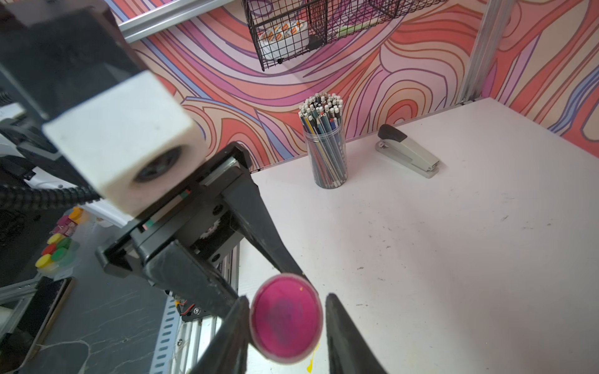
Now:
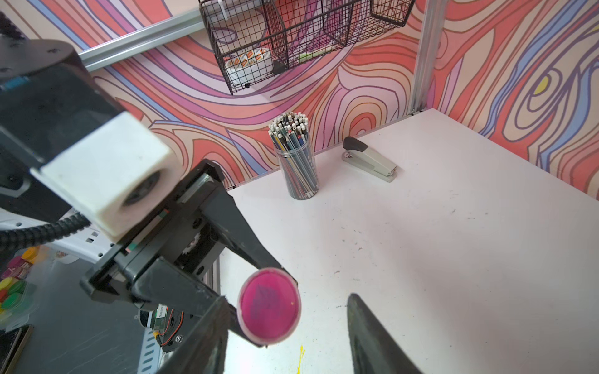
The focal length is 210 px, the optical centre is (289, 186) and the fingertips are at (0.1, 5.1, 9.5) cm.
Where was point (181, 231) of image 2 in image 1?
[200, 215]
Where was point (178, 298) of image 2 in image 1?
[189, 288]
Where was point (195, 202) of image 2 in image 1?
[218, 186]
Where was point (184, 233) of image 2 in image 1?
[204, 218]
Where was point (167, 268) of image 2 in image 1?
[181, 254]
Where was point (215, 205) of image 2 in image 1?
[238, 193]
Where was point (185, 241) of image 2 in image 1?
[204, 225]
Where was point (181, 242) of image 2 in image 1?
[200, 227]
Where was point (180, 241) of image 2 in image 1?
[199, 226]
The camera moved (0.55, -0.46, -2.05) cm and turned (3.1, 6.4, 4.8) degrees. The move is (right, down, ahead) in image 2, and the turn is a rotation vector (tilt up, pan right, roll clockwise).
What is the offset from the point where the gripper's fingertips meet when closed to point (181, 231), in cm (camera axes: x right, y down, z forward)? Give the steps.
Same point in image 1: (200, 215)
Lens distortion: small
Without the rotation = (200, 215) rotated by (-3.1, -6.4, -4.8) degrees = (173, 238)
Shift in x = 173 - 181 = -8 px, too small to triangulate
Depth by eye ~ 13.6 cm
Right of the camera ~ -7.0 cm
Down from the camera ~ 2.7 cm
From the fingertips = (right, down, depth) - fingertips = (-7.0, 2.7, 13.6) - (0.1, 5.1, 9.5) = (-7.1, -2.4, 4.1) cm
Between the fingers? no
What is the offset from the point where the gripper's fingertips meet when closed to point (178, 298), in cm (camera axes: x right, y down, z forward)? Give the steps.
Same point in image 1: (189, 288)
Lens distortion: small, but non-square pixels can throw off triangulation
Depth by eye ~ 11.8 cm
Right of the camera ~ -6.2 cm
Down from the camera ~ 5.9 cm
From the fingertips = (right, down, depth) - fingertips = (-6.2, 5.9, 11.8) - (0.1, 5.1, 9.5) = (-6.3, 0.8, 2.3) cm
Between the fingers? no
